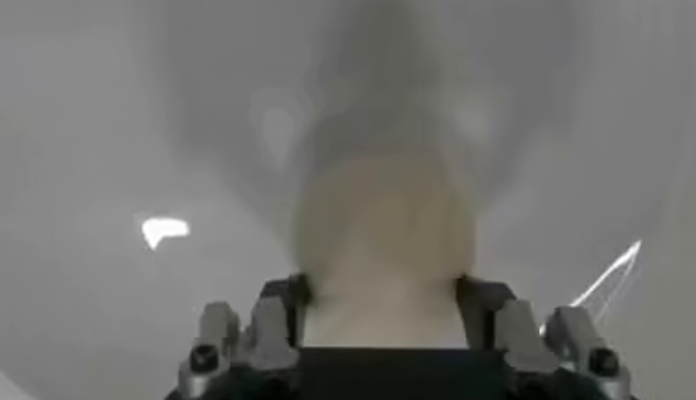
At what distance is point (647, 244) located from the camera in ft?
0.907

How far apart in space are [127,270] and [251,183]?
2.38 inches

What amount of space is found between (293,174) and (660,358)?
194 millimetres

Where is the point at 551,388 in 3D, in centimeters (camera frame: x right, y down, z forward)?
(4.9, 4.5, 14.9)

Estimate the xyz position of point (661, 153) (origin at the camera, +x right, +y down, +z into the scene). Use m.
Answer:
(0.141, -0.021, 0.267)

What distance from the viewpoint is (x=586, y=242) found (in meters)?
0.271

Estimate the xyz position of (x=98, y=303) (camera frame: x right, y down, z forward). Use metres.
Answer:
(-0.101, 0.041, 0.248)

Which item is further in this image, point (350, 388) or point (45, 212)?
point (45, 212)

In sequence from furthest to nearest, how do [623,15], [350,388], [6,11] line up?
[623,15]
[6,11]
[350,388]

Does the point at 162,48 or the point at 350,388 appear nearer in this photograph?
the point at 350,388

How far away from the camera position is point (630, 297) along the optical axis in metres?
0.281

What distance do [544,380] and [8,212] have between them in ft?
0.659

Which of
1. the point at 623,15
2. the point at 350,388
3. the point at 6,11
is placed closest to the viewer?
the point at 350,388

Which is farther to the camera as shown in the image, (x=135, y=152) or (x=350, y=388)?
(x=135, y=152)

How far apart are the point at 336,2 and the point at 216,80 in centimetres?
5.7

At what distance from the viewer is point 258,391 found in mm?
147

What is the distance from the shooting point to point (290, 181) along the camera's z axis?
0.820ft

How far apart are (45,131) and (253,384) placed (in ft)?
0.460

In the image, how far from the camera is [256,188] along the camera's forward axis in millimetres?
249

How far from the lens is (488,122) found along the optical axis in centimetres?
25.5

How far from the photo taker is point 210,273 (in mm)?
253

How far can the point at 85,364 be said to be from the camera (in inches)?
9.96

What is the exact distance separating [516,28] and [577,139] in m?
0.055
